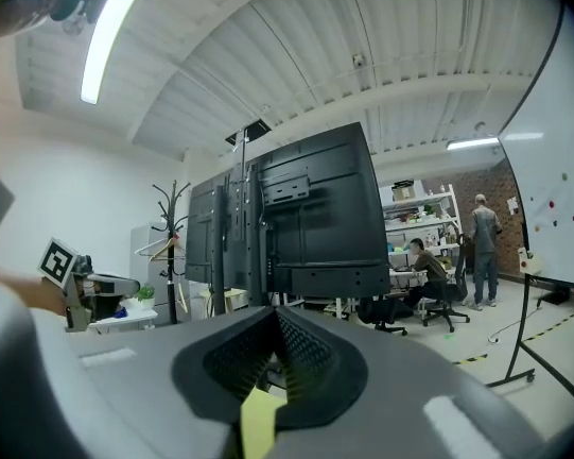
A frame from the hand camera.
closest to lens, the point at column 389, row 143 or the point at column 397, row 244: the point at column 389, row 143
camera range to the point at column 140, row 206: 1.67 m
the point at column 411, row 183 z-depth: 2.36 m
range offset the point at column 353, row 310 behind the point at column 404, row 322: 0.67 m
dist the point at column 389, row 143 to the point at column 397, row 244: 2.10 m
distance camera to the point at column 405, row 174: 2.71 m
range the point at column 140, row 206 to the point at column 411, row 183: 4.21 m
